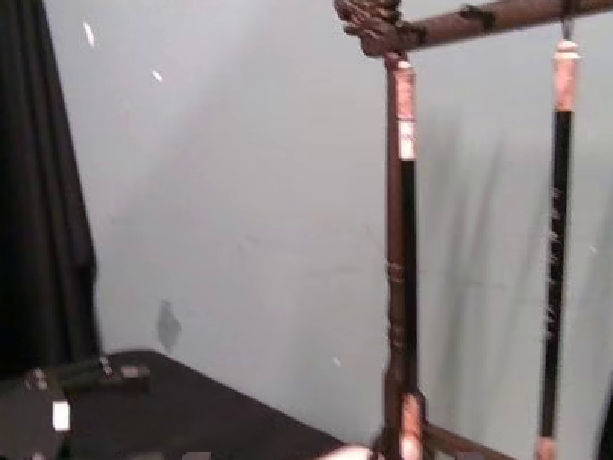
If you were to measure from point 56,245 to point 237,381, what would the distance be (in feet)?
1.214

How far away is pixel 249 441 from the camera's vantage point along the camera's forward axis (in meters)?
0.548

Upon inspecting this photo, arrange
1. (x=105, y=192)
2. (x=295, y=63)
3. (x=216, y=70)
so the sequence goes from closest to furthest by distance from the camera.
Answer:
(x=295, y=63) < (x=216, y=70) < (x=105, y=192)

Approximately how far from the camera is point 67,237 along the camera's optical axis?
2.858 feet

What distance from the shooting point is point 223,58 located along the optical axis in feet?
2.035

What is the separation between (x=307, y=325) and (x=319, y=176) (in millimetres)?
146

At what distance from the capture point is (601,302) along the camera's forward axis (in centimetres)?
38.0

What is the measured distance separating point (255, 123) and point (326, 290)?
180 millimetres

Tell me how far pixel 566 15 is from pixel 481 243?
0.200 meters

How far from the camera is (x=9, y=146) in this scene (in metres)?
0.857

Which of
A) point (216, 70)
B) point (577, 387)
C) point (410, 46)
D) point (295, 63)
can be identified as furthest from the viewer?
point (216, 70)

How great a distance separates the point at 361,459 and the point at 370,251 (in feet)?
0.605

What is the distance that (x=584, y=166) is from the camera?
0.381 m

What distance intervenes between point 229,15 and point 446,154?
0.283 meters

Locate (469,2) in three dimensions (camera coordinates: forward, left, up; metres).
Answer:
(0.426, -0.113, 0.157)

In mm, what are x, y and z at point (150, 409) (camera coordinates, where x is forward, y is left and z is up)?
(622, 166, -192)

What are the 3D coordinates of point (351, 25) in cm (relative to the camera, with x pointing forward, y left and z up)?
(37.5, -2.7, 12.4)

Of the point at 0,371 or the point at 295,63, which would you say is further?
the point at 0,371

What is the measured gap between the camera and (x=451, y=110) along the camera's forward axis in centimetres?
44.2

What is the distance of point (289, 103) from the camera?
56.3 cm

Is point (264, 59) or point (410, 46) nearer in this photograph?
point (410, 46)

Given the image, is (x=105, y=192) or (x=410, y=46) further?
(x=105, y=192)

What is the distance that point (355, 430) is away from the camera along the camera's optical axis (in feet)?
1.802
